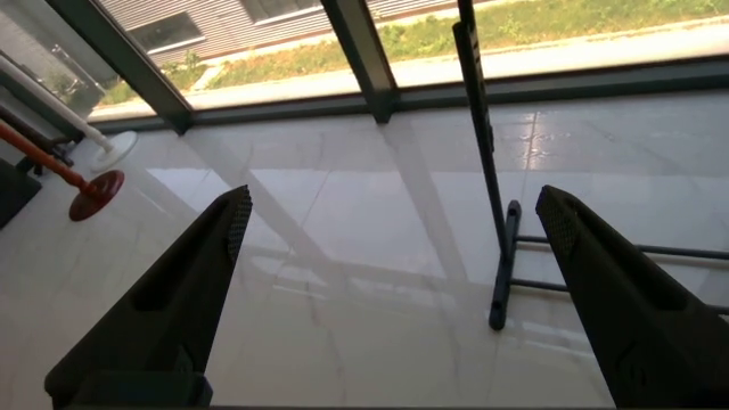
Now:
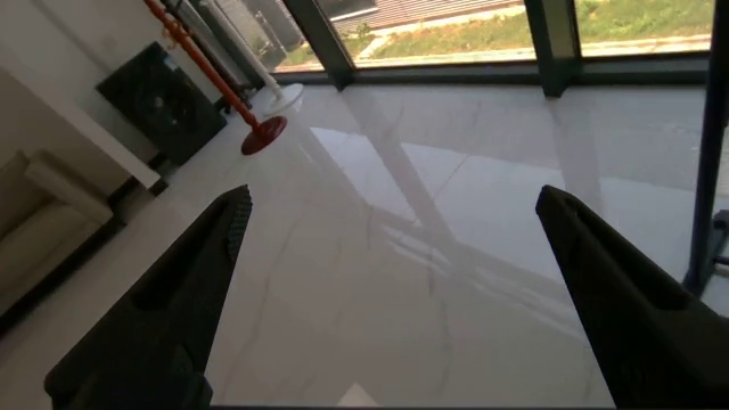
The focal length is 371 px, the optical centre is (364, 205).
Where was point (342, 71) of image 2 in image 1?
[178, 114]
